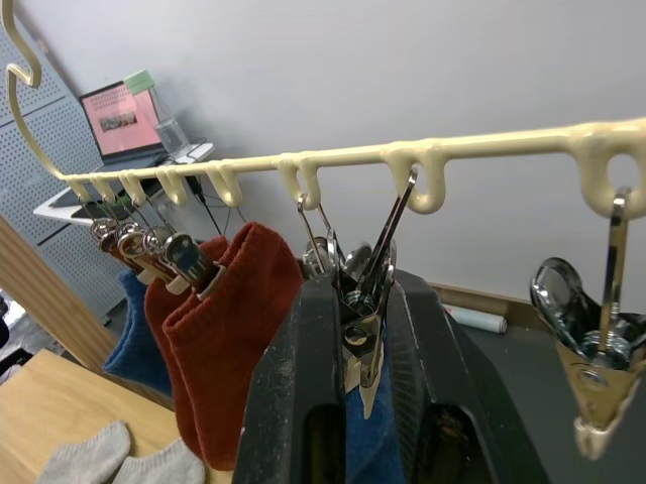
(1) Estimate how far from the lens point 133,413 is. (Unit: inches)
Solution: 18.0 inches from the camera.
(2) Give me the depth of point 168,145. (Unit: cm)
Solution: 128.9 centimeters.
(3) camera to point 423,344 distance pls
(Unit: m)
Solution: About 0.068 meters from the camera.
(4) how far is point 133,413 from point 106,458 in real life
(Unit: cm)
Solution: Around 5.5 centimeters.
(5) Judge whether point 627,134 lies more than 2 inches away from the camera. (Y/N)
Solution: Y
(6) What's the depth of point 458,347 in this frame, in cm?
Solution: Roughly 6.9 centimeters.
